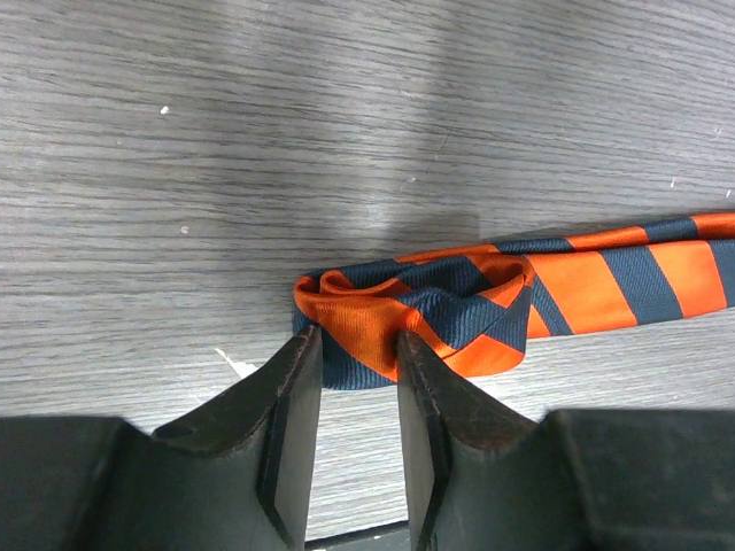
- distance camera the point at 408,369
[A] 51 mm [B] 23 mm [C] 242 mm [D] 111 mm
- D
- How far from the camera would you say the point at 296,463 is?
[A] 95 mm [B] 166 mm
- A
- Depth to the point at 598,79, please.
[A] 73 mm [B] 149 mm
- B
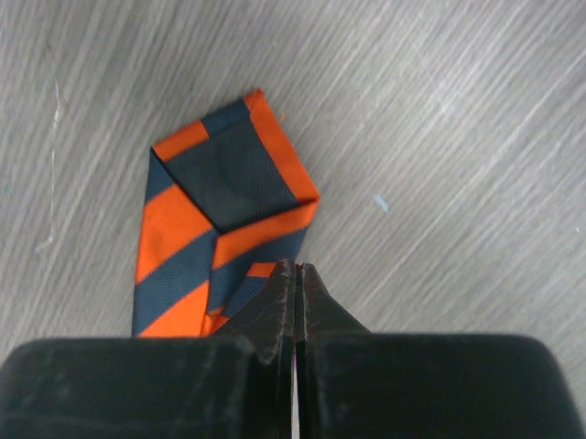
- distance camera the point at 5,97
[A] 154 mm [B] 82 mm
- A
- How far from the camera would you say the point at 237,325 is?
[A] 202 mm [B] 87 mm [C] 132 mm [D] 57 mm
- B
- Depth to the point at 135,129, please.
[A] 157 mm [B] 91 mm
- A
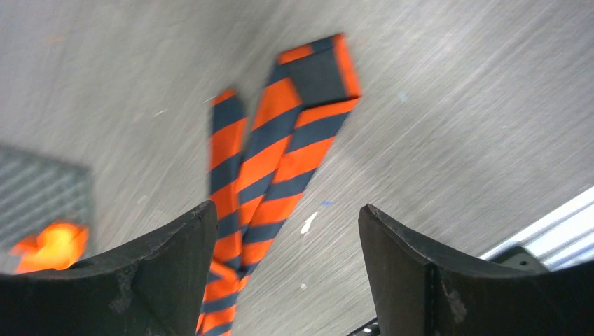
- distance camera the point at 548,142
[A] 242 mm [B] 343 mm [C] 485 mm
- A
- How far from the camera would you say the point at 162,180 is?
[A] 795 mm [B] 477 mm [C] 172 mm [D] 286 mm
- D
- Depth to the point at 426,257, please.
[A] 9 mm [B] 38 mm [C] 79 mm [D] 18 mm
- C
